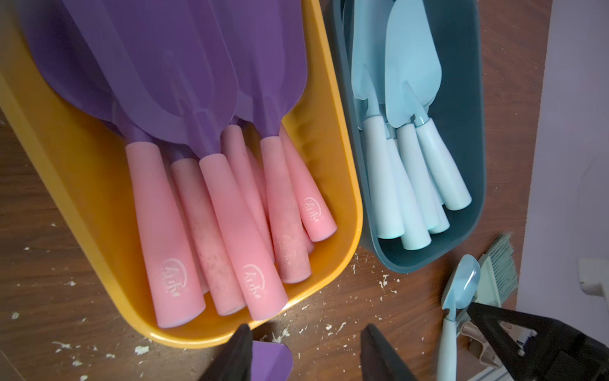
**Question:** Sanity check: how long is the pink handle at (178, 302) really?
1) 10.5 centimetres
2) 22.7 centimetres
**Answer:** 1

